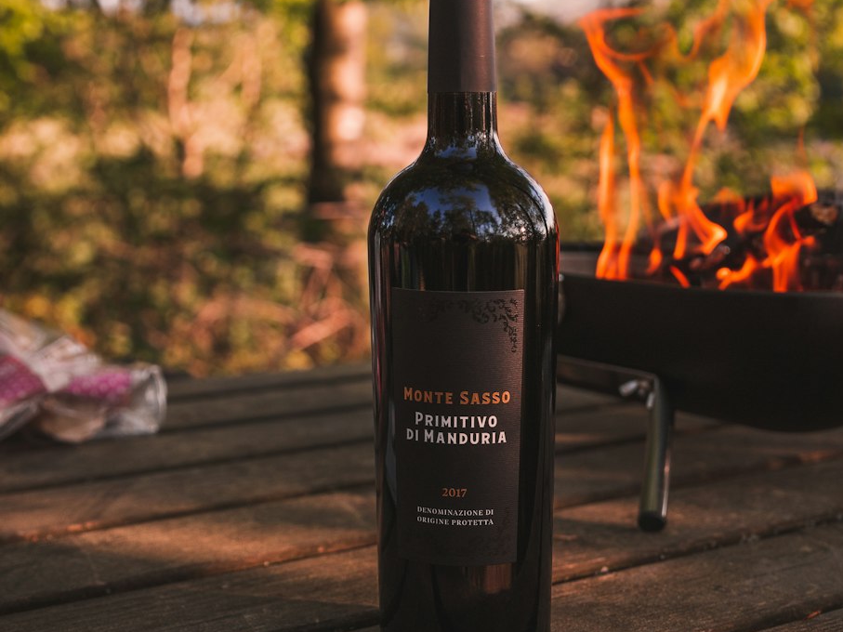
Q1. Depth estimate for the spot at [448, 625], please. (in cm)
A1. 63.8 centimetres, roughly.

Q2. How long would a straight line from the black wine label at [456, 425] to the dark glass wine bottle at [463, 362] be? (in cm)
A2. It's about 2.7 centimetres.

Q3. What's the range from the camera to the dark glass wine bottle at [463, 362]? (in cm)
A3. Estimated at 61.7 centimetres.

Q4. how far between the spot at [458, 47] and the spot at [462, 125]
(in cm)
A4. Around 3.4 centimetres, point to point.

